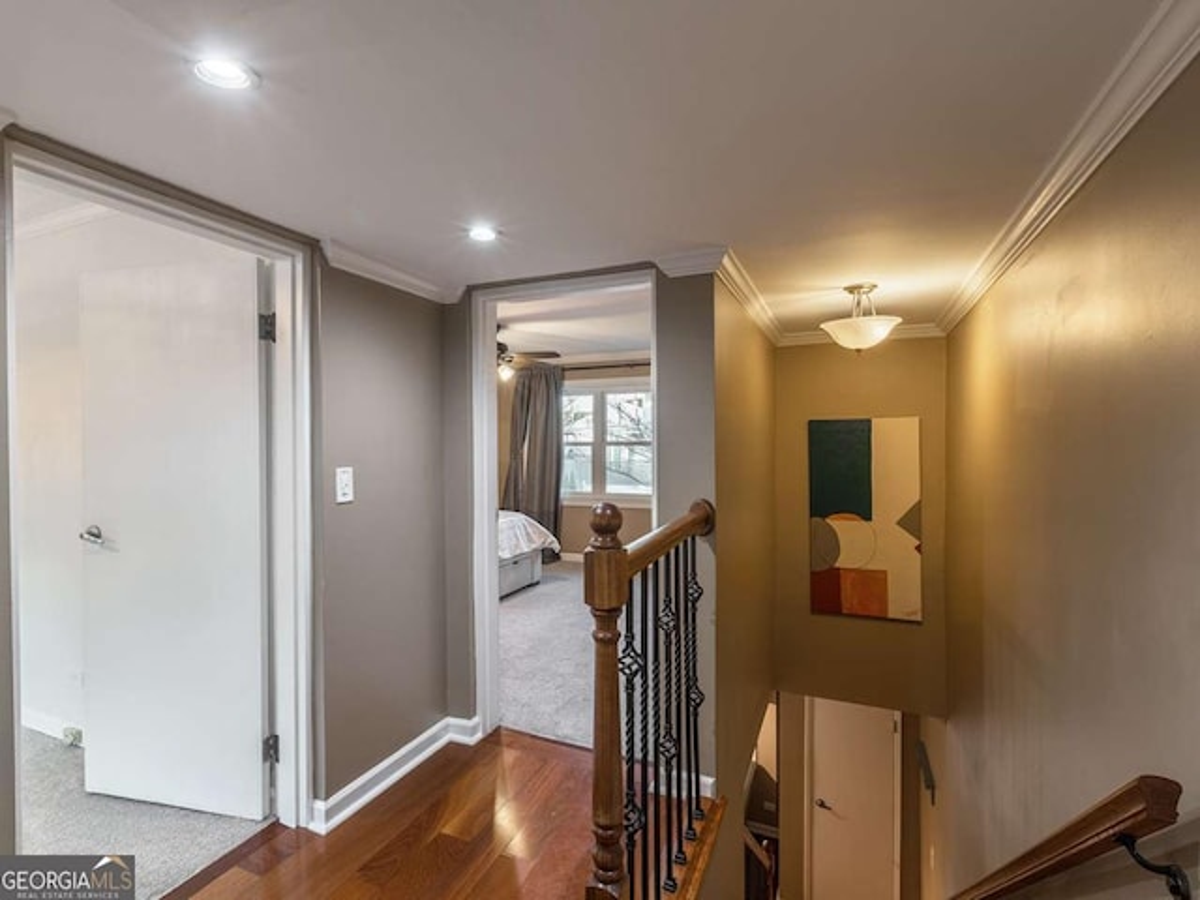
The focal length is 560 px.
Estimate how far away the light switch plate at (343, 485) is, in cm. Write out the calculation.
Endpoints: (344, 466), (344, 504)
Actual span ≈ 14.5 cm
Span in pixels = 504 - 466 = 38 px
Depth = focal length * actual span / span in pixels = 560 * 14.5 / 38 = 213.7 cm
